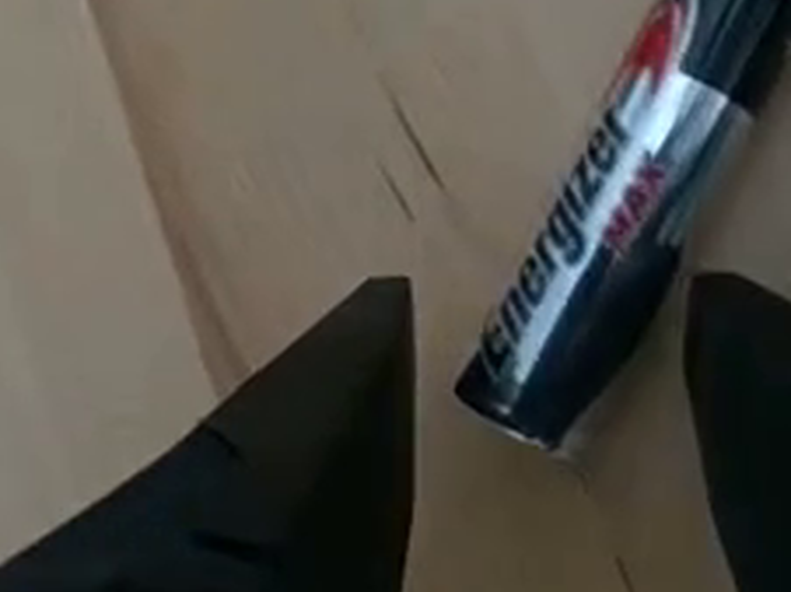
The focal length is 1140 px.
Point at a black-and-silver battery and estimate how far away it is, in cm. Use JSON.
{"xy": [733, 12], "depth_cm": 10.6}
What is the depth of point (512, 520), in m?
0.11
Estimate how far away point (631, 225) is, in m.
0.11
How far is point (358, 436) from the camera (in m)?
0.07
